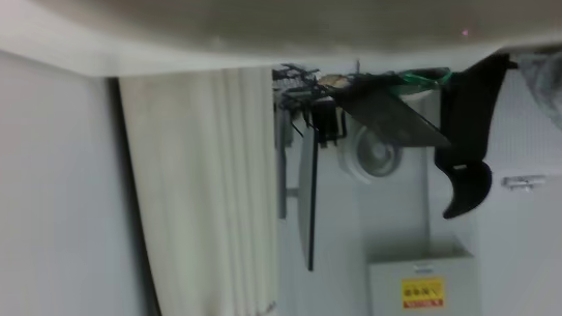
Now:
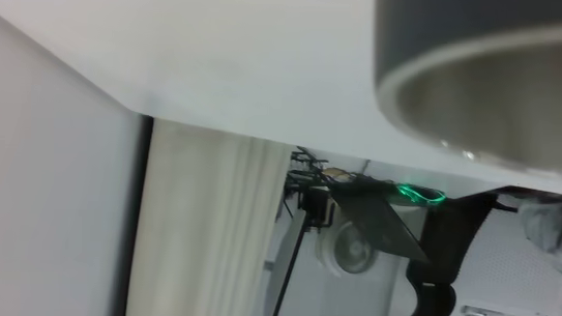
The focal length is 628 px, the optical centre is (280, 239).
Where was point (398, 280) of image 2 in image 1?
[430, 170]
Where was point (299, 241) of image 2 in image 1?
[315, 160]
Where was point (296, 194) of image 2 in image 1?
[301, 112]
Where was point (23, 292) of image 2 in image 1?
[33, 293]
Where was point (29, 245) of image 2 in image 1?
[22, 245]
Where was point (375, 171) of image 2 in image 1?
[370, 67]
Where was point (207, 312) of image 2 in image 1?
[231, 260]
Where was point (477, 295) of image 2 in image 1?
[513, 164]
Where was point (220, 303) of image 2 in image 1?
[242, 247]
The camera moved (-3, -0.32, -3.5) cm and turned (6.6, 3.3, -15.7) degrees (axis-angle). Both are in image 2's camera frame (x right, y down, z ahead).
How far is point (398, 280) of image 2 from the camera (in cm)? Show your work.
Same point in image 1: (430, 170)
Lens distortion: small
Corrected for the turn = (430, 170) rotated by (-6.6, -3.3, 15.7) degrees = (395, 280)
Parallax in x = 395 − 398 = -3 px, too small to triangulate
Estimated depth ≈ 381.1 cm
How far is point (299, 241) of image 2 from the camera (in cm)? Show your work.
Same point in image 1: (315, 160)
Lens distortion: small
Corrected for the turn = (315, 160) rotated by (-6.6, -3.3, 15.7) degrees = (289, 239)
Parallax in x = 289 − 299 = -10 px
Pixels from centre = 289 − 280 = 9 px
Depth = (focal length × move right − pixels from centre × move ahead) / parallax = (628 × (-3) − 9 × (-3.5)) / (-10) = (-1884 − (-31.5)) / (-10) = -1852.5 / (-10) = 185.2 cm
